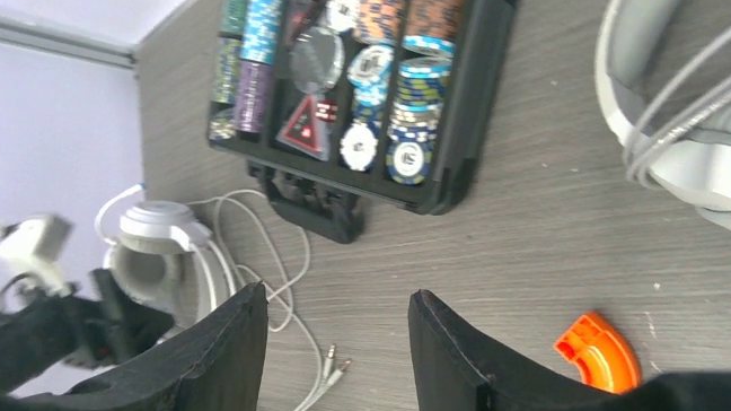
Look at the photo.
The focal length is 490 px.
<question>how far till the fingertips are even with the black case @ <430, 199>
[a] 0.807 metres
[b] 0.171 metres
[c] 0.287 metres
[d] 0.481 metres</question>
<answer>b</answer>
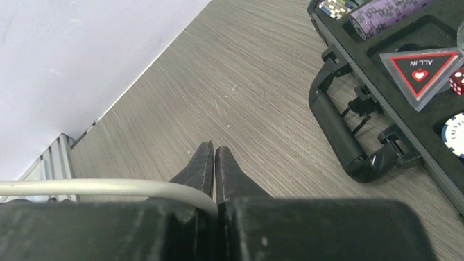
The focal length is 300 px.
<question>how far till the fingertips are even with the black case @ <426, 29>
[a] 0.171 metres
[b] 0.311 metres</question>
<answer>a</answer>
